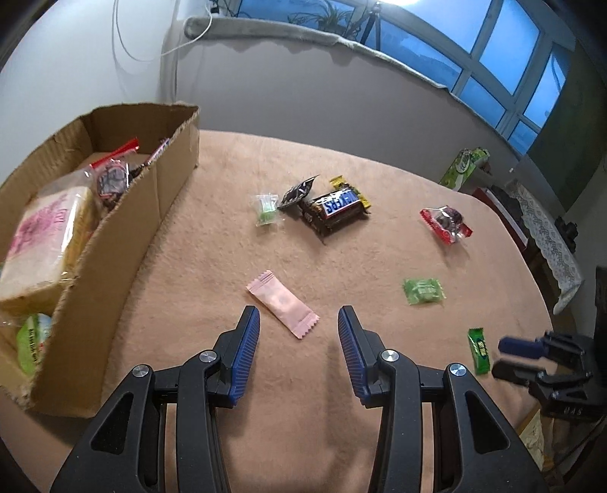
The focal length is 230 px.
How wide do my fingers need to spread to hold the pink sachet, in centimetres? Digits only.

2

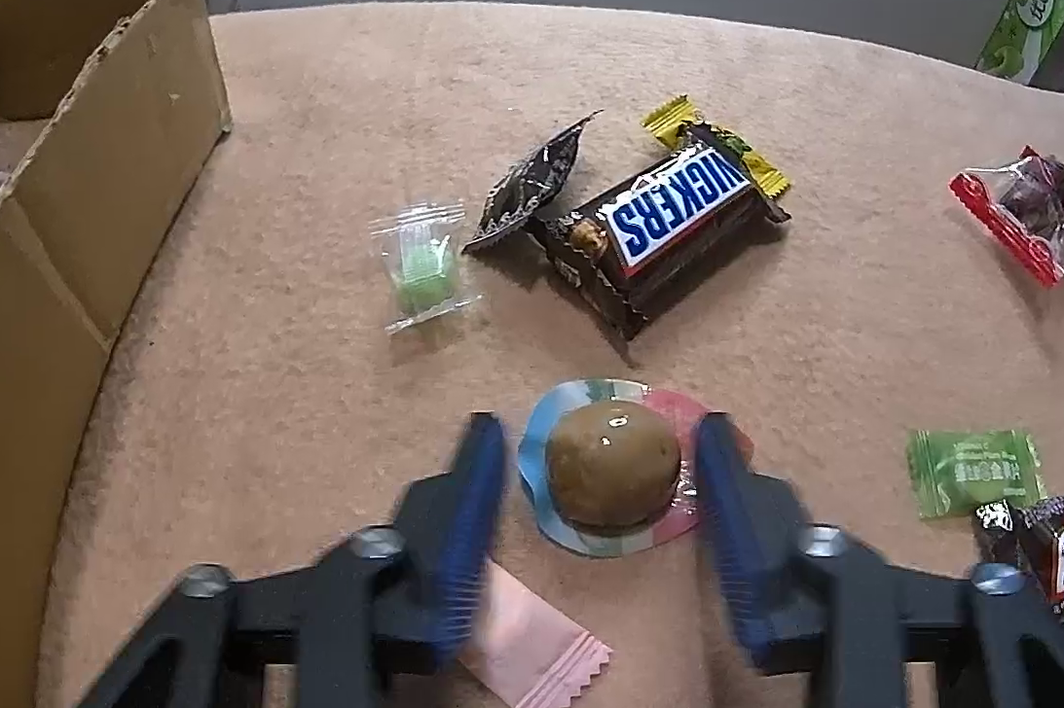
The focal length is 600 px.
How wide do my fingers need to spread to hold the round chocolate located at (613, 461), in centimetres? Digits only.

3

